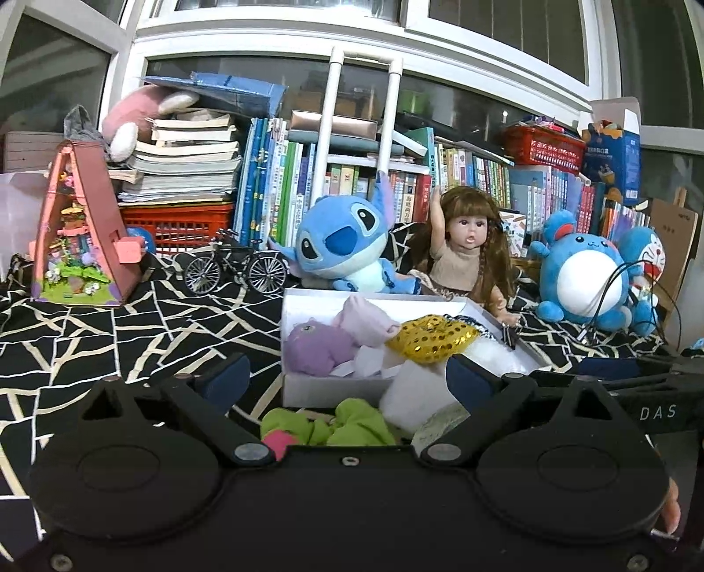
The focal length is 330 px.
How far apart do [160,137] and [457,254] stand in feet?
1.852

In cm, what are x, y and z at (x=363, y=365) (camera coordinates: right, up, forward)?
(1.3, -8.5, 30.8)

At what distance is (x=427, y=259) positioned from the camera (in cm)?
58.6

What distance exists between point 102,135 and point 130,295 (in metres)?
0.317

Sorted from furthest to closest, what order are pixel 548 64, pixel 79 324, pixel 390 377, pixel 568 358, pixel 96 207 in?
pixel 548 64
pixel 568 358
pixel 96 207
pixel 79 324
pixel 390 377

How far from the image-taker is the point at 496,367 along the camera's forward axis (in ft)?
1.014

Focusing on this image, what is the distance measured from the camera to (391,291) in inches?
20.15

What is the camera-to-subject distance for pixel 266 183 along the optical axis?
0.528m

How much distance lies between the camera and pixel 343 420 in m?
0.218

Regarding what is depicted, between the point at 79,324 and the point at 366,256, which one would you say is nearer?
the point at 79,324

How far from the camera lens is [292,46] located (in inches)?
24.64

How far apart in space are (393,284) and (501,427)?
444 millimetres

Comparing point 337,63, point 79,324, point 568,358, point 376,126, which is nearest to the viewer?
point 79,324

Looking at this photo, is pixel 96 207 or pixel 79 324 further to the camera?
pixel 96 207

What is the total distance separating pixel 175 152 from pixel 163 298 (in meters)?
0.236

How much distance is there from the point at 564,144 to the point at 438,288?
1.714ft

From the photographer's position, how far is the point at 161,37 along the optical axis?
1.819 ft

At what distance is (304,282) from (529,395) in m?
0.498

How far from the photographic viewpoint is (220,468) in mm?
52

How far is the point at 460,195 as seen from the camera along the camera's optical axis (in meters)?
0.509

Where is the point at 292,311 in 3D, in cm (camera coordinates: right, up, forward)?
(-8.1, -4.8, 45.8)

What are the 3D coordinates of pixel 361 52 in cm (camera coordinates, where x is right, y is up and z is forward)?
(2.1, 41.1, 49.8)

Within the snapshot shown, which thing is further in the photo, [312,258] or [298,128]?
[298,128]
